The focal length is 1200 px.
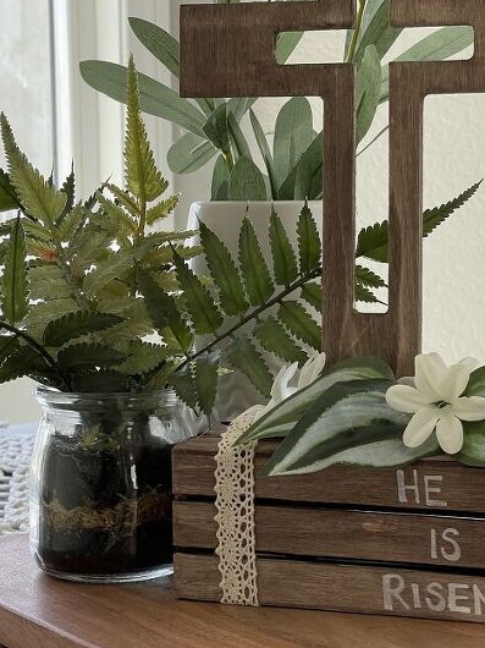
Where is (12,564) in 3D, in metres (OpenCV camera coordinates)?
(-0.15, 0.15, 0.78)

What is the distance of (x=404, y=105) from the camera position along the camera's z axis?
70 cm

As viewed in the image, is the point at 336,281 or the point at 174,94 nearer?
the point at 336,281

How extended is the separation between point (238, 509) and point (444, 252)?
4.50ft

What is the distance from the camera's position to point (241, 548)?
27.5 inches

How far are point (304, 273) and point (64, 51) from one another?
1606 mm

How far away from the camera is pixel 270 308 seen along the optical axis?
0.81 metres

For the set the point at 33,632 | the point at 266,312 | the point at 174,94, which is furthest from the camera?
the point at 174,94

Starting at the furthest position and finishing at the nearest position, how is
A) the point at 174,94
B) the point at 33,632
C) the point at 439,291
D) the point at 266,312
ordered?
the point at 439,291
the point at 174,94
the point at 266,312
the point at 33,632

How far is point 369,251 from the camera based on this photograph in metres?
0.74

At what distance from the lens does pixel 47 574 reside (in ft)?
2.47

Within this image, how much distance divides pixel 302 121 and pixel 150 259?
0.25m

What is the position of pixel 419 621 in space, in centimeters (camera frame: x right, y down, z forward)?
(10, 16, 66)

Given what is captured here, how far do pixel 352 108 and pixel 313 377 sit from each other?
0.16 metres

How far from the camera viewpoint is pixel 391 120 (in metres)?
0.70

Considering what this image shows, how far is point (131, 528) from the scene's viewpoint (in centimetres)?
73

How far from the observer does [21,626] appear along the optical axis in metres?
0.68

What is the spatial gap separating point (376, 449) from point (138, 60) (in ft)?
5.29

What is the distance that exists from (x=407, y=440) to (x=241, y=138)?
0.38 m

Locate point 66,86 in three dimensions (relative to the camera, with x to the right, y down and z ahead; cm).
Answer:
(-33, -45, 225)

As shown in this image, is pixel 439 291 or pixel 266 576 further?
pixel 439 291

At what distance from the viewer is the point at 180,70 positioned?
76 cm

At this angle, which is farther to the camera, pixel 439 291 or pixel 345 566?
pixel 439 291
